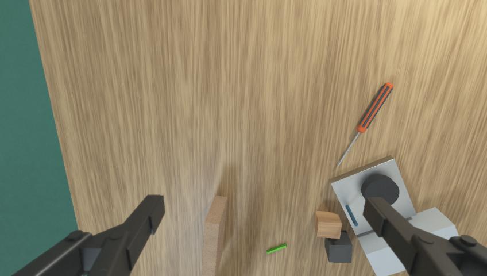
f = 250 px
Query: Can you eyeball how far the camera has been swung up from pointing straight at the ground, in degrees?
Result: 19
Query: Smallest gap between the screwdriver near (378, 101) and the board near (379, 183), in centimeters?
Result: 2.0
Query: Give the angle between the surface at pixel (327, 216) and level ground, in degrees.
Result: 90
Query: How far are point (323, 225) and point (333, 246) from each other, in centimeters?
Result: 4.1
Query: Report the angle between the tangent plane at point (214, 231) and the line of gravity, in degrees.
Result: 90
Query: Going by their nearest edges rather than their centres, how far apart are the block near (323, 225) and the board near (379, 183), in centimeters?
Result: 1.1
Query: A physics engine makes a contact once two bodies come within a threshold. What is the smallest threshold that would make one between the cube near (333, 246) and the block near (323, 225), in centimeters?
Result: 0.7
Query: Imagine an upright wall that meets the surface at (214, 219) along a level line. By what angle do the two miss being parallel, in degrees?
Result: 0
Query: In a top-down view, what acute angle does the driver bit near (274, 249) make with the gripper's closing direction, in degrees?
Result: 30
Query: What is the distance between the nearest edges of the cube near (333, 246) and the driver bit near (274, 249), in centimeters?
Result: 6.9
